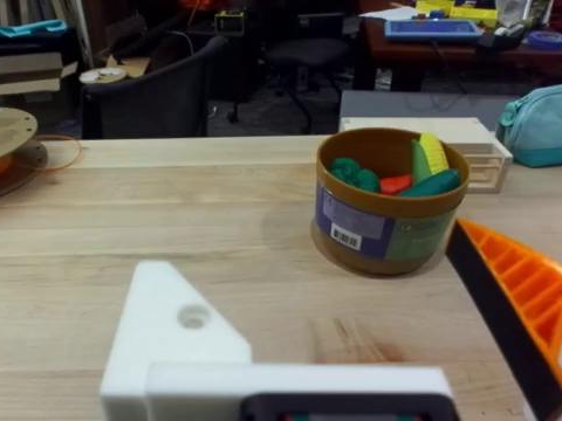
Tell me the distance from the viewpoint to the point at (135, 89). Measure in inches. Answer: 36.8 inches
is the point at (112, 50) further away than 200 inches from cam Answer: no
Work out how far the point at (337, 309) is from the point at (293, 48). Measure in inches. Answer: 93.5 inches
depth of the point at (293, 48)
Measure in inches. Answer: 99.2 inches
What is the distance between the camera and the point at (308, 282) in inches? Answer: 16.1 inches
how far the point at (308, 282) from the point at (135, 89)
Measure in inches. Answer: 28.2 inches
